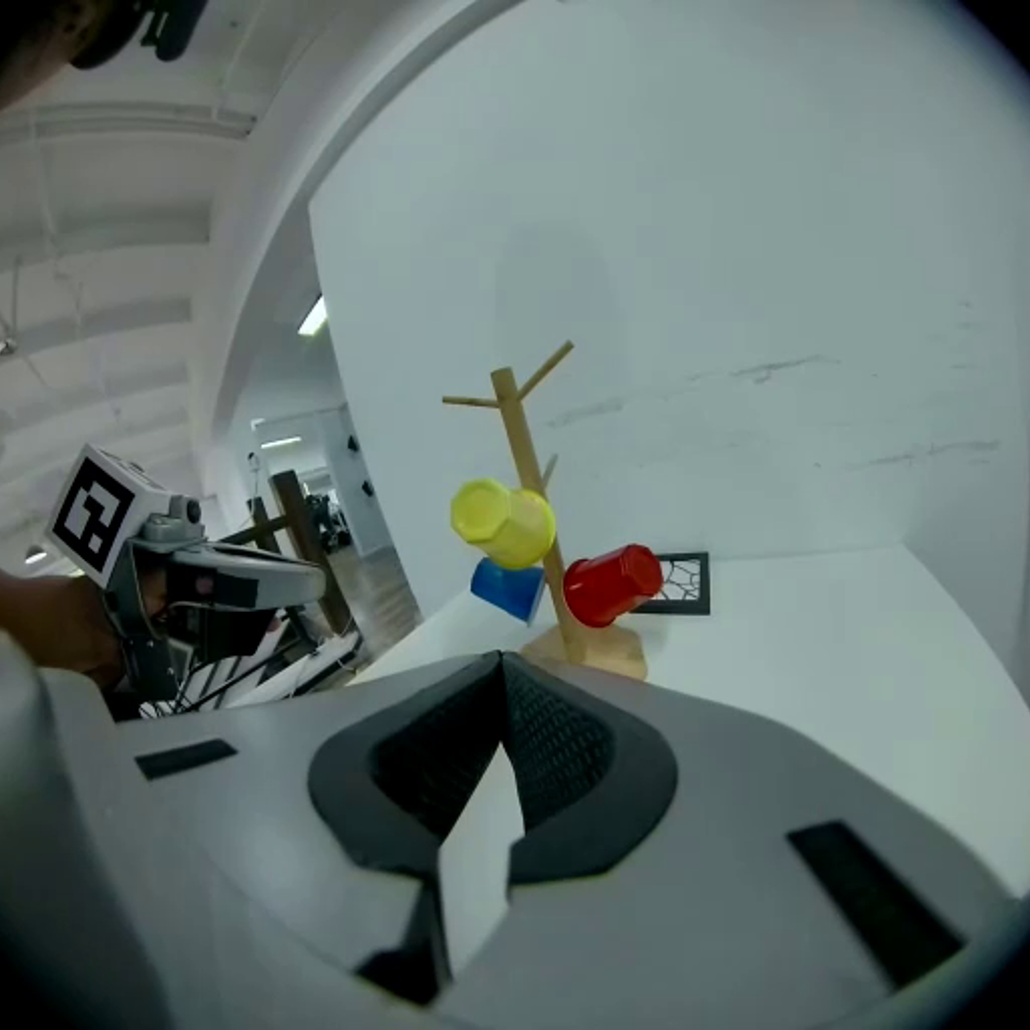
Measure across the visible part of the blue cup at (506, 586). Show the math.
True span ≈ 7.9 cm
Edge pixels: (473, 575), (540, 597)
Span in the image = √((540 − 473)² + (597 − 575)²) = 71 px
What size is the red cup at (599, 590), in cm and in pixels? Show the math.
True span ≈ 9.2 cm
Edge pixels: (565, 601), (660, 572)
Span in the image = √((660 − 565)² + (601 − 572)²) = 99 px
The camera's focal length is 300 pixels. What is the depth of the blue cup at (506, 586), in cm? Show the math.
Depth = focal length × true span ÷ span in the image = 300 × 7.9 ÷ 71 = 33.4 cm
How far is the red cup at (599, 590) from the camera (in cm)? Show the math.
Depth = focal length × true span ÷ span in the image = 300 × 9.2 ÷ 99 = 27.9 cm
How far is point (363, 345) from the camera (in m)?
0.760
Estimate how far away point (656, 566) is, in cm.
25.3
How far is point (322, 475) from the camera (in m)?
4.547
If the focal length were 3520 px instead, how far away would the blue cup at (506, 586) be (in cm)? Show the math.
Depth = focal length × true span ÷ span in the image = 3520 × 7.9 ÷ 71 = 391.7 cm
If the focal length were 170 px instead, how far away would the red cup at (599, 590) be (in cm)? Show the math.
Depth = focal length × true span ÷ span in the image = 170 × 9.2 ÷ 99 = 15.8 cm
